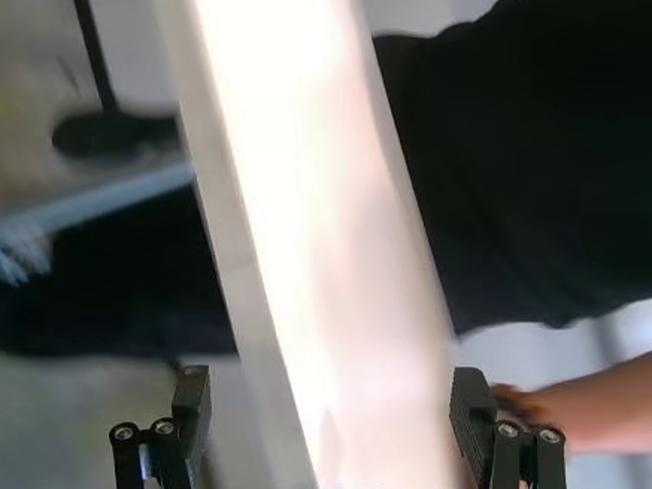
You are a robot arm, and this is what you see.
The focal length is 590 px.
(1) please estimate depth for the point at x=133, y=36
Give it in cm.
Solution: 139.7
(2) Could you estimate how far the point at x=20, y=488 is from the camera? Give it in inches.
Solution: 39.8
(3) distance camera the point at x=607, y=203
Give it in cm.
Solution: 51.7
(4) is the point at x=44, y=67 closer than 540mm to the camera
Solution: No.
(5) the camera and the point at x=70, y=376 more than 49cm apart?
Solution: Yes.
